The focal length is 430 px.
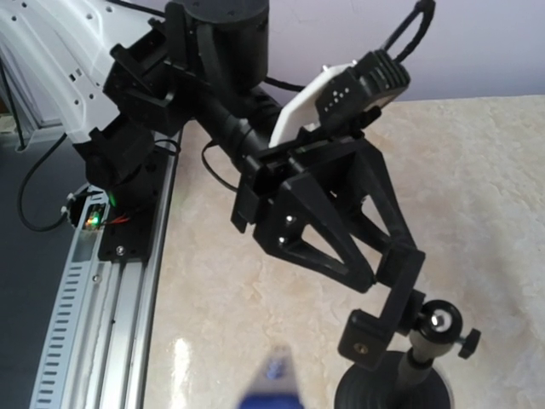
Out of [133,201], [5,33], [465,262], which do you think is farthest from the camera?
[133,201]

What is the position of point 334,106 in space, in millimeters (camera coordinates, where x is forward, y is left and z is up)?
(239, -37, 55)

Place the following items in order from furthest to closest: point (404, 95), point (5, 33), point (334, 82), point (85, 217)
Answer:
point (404, 95), point (85, 217), point (5, 33), point (334, 82)

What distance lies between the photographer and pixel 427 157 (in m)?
0.596

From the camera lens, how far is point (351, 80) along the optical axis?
22.3 centimetres

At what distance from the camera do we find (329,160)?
27.4 cm

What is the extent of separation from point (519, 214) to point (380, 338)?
1.367 ft

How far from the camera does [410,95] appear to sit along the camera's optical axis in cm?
73.0

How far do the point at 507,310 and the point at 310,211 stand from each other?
326 mm

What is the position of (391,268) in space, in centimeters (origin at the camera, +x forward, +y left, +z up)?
(26.2, -7.6, -4.0)

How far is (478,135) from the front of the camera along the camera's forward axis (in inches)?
24.21

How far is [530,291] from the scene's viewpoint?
448mm

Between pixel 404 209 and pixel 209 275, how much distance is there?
0.846ft

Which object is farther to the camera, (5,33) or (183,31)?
(5,33)

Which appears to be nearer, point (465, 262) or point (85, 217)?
point (465, 262)

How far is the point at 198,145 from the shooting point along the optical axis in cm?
66.3

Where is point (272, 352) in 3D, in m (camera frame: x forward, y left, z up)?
(0.444, -0.004, -0.155)

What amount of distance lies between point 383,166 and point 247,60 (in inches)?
4.59

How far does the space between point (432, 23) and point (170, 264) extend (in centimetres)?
52.8

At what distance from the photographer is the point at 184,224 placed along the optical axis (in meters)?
0.566

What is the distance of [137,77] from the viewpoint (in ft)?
1.064

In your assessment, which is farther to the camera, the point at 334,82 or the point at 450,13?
the point at 450,13

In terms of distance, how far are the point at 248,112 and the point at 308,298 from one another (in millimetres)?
252
